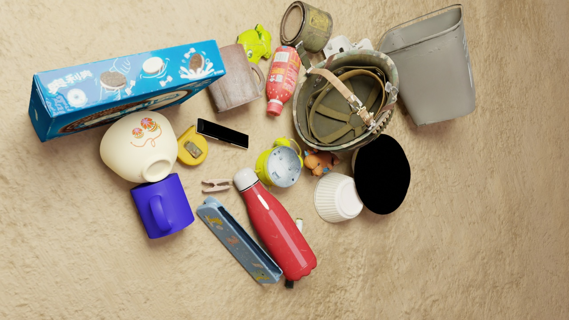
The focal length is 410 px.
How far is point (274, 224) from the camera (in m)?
0.76
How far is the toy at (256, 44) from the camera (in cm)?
81.5
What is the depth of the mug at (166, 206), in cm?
65.5
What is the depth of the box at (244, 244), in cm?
75.6
